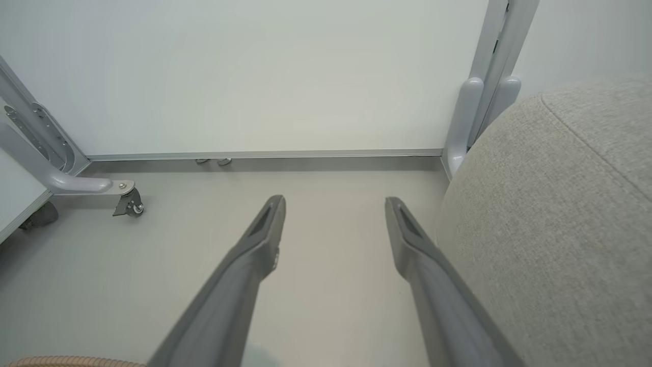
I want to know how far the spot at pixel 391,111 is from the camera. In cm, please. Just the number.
51.0
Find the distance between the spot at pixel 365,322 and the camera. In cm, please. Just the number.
38.7
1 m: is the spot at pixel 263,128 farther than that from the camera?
No.
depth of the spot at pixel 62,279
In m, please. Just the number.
0.486
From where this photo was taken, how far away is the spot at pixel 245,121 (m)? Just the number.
0.551
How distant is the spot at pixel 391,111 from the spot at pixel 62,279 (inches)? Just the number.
29.7
